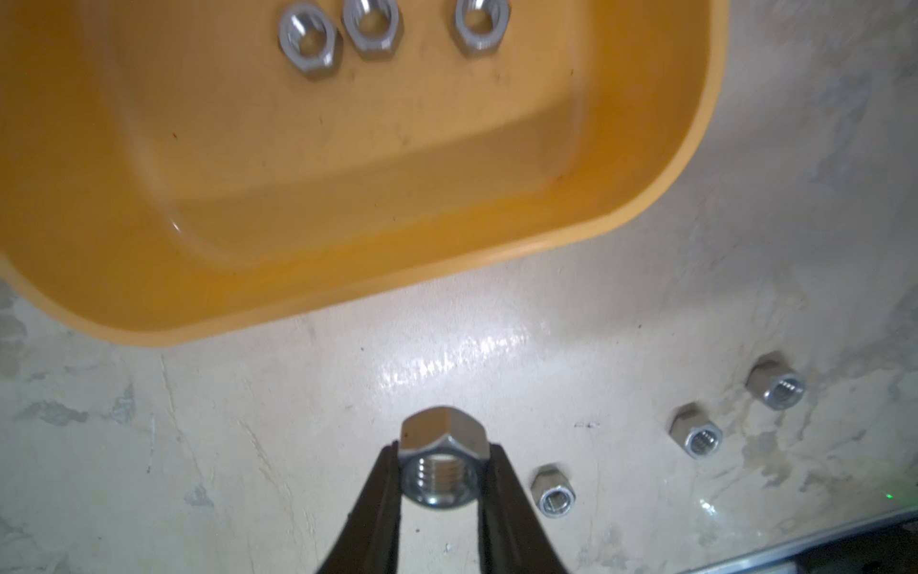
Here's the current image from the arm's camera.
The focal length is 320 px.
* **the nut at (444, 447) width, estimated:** 23 mm.
